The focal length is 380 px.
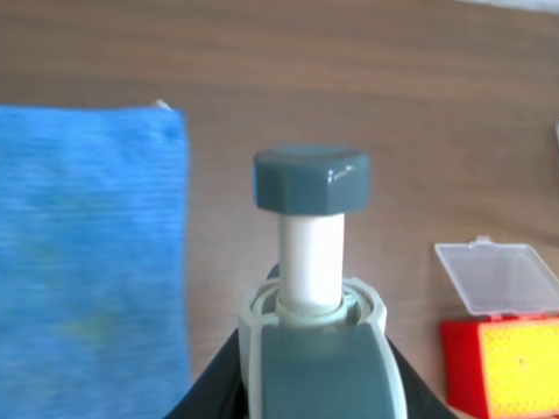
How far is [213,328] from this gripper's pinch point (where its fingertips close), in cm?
25.1

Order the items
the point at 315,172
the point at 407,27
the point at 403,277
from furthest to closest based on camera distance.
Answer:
1. the point at 407,27
2. the point at 403,277
3. the point at 315,172

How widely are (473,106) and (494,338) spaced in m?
0.276

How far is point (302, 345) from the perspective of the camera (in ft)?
0.231

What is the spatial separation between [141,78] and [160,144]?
74 mm

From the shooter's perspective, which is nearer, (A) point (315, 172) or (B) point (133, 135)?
(A) point (315, 172)

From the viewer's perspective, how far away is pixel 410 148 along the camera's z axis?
16.44 inches

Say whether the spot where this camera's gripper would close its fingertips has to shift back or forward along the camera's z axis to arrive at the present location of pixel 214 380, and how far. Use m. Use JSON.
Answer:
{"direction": "back", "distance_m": 0.025}

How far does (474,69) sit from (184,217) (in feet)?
1.307

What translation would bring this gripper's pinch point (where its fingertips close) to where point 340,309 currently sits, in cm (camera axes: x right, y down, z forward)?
(0.8, -1.5, -1.8)

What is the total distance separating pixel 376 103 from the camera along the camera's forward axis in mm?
422

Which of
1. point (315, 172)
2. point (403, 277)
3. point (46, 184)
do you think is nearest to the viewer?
point (315, 172)

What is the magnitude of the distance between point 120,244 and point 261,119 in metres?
0.180

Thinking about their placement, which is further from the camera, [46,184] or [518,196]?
[518,196]

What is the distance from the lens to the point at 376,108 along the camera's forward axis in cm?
42.0

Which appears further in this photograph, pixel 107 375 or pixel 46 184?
pixel 46 184

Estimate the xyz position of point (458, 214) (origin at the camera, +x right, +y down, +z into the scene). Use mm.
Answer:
(199, 6, 410)

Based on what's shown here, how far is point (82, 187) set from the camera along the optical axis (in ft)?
1.093

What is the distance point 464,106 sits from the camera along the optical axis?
0.447m

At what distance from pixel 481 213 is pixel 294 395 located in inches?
16.63

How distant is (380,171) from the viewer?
0.403 metres

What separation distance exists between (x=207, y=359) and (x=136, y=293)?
0.082 m

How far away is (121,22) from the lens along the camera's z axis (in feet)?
1.254

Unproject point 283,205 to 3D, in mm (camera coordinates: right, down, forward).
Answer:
(1, -1, 71)

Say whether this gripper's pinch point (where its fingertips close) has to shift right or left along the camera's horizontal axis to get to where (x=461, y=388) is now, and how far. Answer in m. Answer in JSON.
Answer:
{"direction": "right", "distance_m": 0.164}

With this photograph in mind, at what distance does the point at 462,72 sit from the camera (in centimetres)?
46.0

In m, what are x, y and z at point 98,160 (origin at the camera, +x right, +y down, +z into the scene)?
(-0.160, -0.044, 0.342)
